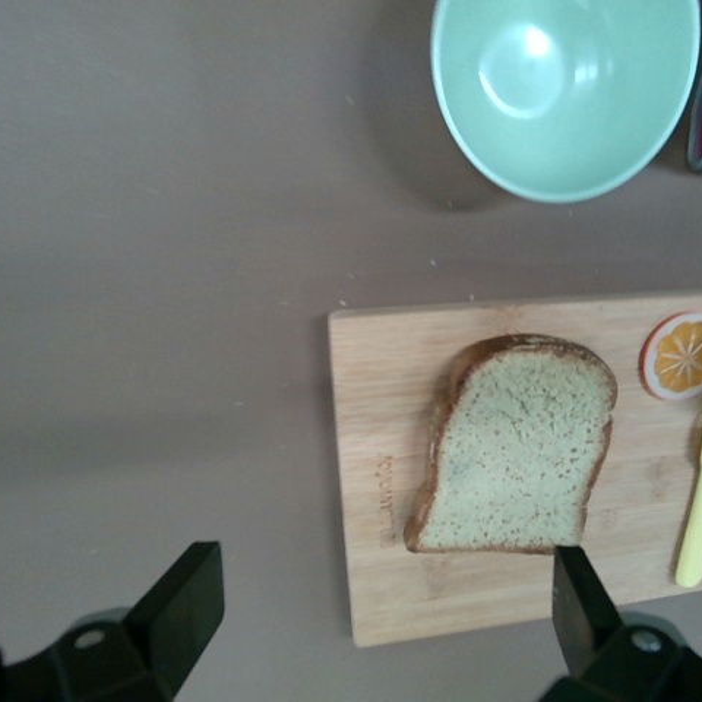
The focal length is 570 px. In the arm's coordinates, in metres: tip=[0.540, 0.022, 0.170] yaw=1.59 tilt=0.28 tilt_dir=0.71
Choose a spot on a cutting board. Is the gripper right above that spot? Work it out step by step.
Cutting board: pixel (389, 354)
Spot straight below the gripper: (354, 367)
Offset right in the picture ≈ 0.020 m
Offset up in the picture ≈ 0.006 m
Picture right, in the arm's axes = (cos(yaw), sin(yaw)) = (cos(1.59), sin(1.59)) = (-0.019, 1.000)
Picture up, in the arm's axes = (-sin(yaw), cos(yaw)) = (-1.000, -0.019)
Move = offset right · picture right + offset up · picture up = 0.020 · (-0.019, 1.000) + 0.006 · (-1.000, -0.019) = (-0.006, 0.020) m
Goal = tip + move = (0.540, 0.022) + (-0.006, 0.020) = (0.534, 0.042) m
Length of the move = √((-0.006)² + 0.020²) = 0.021 m
Lined up (within 0.02 m)? 0.021 ≥ 0.02, so no
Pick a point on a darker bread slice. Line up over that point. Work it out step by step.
Darker bread slice: pixel (522, 420)
Spot straight below the gripper: (354, 367)
Offset right in the picture ≈ 0.094 m
Offset up in the picture ≈ -0.035 m
Picture right, in the arm's axes = (cos(yaw), sin(yaw)) = (cos(1.59), sin(1.59)) = (-0.019, 1.000)
Picture up, in the arm's axes = (-sin(yaw), cos(yaw)) = (-1.000, -0.019)
Move = offset right · picture right + offset up · picture up = 0.094 · (-0.019, 1.000) + (-0.035) · (-1.000, -0.019) = (0.033, 0.095) m
Goal = tip + move = (0.540, 0.022) + (0.033, 0.095) = (0.573, 0.117) m
Length of the move = √(0.033² + 0.095²) = 0.101 m
Lined up before moving (within 0.02 m)? 0.101 ≥ 0.02, so no
